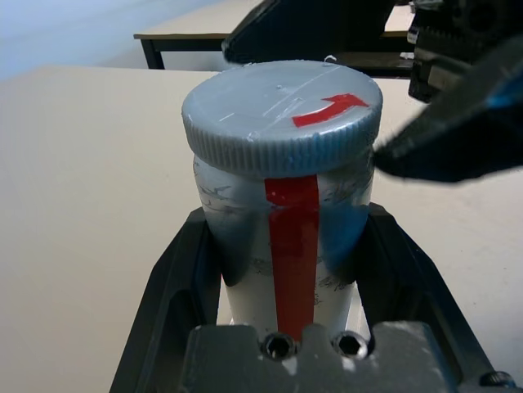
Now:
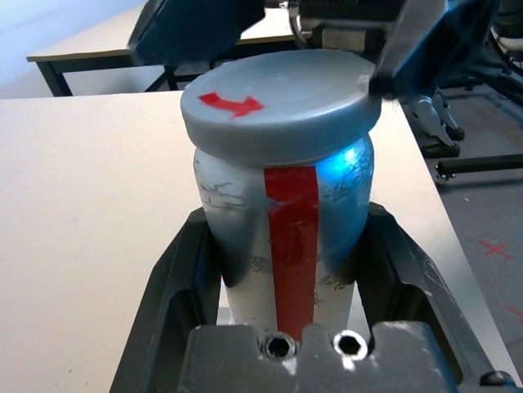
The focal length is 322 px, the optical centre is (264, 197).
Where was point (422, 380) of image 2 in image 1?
on the gripper
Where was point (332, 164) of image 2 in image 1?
moved
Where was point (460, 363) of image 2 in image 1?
on the gripper
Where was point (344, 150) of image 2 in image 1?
moved
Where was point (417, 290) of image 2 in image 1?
on the gripper
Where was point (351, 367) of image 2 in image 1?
on the gripper
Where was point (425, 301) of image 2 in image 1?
on the gripper
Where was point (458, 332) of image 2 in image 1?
on the gripper
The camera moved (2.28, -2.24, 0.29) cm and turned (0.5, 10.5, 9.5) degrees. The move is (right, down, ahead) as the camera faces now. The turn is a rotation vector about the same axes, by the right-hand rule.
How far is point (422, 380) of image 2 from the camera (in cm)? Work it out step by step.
In image 1: it moves with the camera, so can't triangulate
Depth ≈ 5.5 cm
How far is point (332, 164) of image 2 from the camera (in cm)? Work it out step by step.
In image 1: it moved, so can't triangulate
Depth ≈ 8.0 cm
